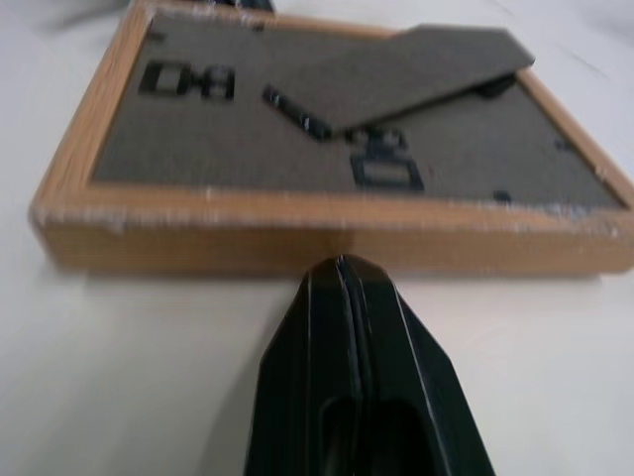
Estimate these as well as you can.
Is the fold-out stand at 416,73 further away from the camera than pixel 152,330? Format: JSON -> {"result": true}
nearer the camera? pixel 217,355 or pixel 281,40
Format: JSON -> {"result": "pixel 217,355"}
what depth is pixel 303,138 at
Give it in centimeters. Roughly is fine. Format: JSON -> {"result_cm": 12}
how far pixel 368,240 from the fold-out stand at 416,73
Give it in centimeters. Roughly is fine. Format: JSON -> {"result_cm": 9}
Compute the norm of the vector from pixel 217,355 to pixel 152,330. Give it in centimeters. Roughly is fine. Format: JSON -> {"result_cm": 2}
So is pixel 368,240 further from the camera than 24 cm, would you say? Format: JSON -> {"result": false}
How far off is pixel 475,155 from whoever took this picture in centimeters? Roughly is fine. Format: JSON -> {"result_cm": 13}
How far into the scene is pixel 88,164, counting from the camera in centimeters? Roughly is fine. Format: JSON -> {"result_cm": 9}
